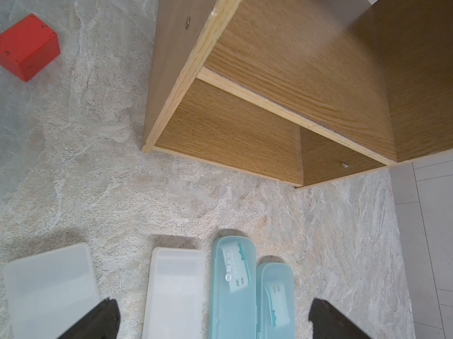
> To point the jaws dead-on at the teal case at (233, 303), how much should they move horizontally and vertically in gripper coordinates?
2.5 cm to the right; 18.4 cm down
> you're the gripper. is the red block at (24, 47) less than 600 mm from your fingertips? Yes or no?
Yes
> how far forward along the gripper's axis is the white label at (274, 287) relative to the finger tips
Approximately 17.1 cm
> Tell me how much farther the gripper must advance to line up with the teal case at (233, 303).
Approximately 13.4 cm
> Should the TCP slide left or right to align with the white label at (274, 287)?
Right
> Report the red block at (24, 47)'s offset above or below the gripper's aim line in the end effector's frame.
11.4 cm up
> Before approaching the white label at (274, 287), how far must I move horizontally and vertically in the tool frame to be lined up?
9.5 cm to the right; 19.9 cm down
